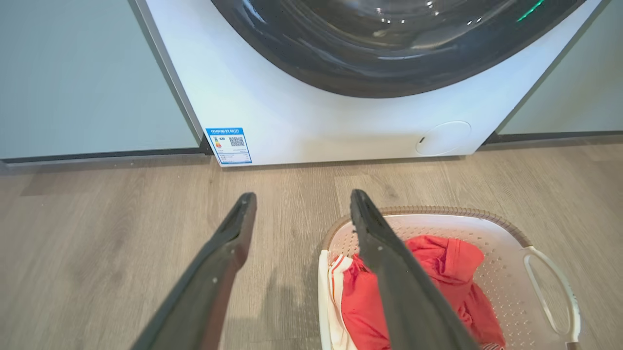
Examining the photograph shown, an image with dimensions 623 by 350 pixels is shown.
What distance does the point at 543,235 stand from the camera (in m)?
0.488

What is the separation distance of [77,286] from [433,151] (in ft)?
2.545

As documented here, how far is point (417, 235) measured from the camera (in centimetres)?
39.7

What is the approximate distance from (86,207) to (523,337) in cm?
82.5

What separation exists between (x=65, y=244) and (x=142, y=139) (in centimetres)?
27.1

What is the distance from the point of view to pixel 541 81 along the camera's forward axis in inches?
16.64

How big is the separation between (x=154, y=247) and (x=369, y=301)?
41.3cm

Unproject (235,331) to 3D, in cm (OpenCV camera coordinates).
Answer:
(-12.0, 26.3, 37.7)

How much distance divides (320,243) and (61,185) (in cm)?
63.0

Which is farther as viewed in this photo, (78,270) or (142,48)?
(78,270)

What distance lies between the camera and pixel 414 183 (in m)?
0.558

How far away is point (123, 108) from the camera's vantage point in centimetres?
39.9

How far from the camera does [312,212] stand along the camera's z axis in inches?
19.98

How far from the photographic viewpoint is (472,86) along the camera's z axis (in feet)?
1.316

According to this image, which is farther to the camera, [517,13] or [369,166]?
[369,166]

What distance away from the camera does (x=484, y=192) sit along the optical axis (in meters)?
0.549

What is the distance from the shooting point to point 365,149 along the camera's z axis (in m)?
0.527

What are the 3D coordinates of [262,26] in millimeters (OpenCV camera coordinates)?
(-56, -166, 276)

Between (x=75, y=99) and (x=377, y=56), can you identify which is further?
(x=75, y=99)

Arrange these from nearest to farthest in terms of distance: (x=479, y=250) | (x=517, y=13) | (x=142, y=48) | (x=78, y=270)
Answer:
(x=517, y=13) < (x=142, y=48) < (x=479, y=250) < (x=78, y=270)

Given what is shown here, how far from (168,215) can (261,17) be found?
0.436 metres

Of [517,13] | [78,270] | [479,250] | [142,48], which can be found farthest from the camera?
[78,270]

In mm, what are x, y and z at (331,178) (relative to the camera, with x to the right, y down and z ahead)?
(49, 25, 559)
